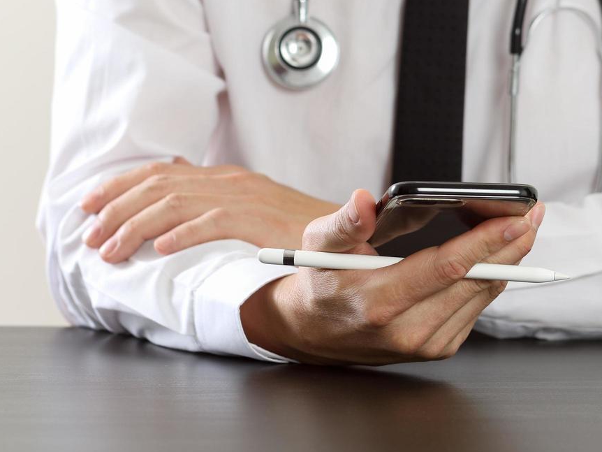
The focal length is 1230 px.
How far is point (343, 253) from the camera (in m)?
0.676
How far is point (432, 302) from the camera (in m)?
0.699
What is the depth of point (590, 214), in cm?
99.2
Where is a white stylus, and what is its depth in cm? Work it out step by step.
Location: (384, 261)
Edge pixels: (258, 256), (568, 277)
Apparent span = sqrt((568 - 258)**2 + (277 - 256)**2) = 311 px
Physical span ~ 16.7 cm
Depth = focal length * physical span / apparent span = 1230 * 16.7 / 311 = 66.0 cm
